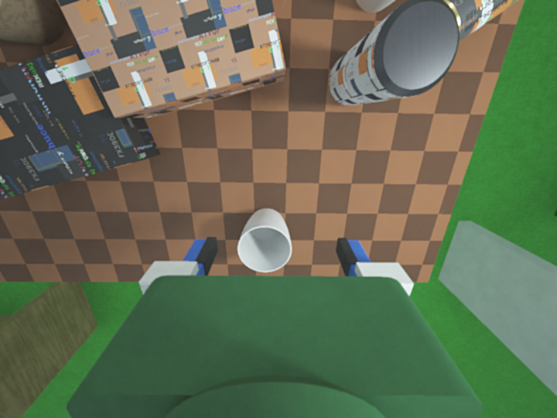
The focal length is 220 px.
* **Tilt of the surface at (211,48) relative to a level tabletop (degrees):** 0°
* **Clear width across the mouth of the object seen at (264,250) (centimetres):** 6 centimeters
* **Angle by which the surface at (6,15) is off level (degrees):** 90°
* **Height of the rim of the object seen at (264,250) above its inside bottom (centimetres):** 7 centimeters
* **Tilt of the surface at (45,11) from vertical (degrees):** 4°
